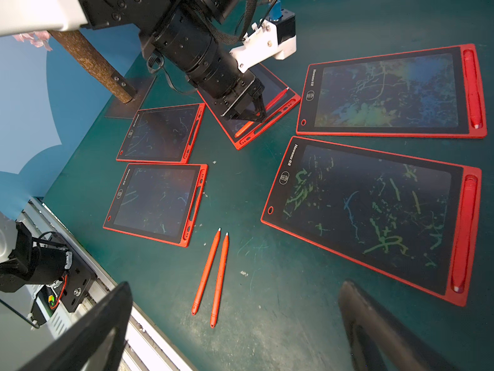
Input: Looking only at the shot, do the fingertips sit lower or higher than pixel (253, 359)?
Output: higher
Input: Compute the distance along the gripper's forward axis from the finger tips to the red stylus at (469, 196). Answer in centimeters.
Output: 14.2
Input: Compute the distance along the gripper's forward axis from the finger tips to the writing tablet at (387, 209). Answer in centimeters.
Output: 15.7
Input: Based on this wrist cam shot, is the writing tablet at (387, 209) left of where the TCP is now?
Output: nope
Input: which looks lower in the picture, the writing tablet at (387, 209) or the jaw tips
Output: the jaw tips
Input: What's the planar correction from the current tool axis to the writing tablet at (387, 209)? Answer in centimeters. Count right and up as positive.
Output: 19.4, -6.5
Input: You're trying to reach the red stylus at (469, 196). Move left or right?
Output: right
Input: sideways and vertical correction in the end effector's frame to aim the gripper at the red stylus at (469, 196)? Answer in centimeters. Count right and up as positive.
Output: 26.7, -3.8
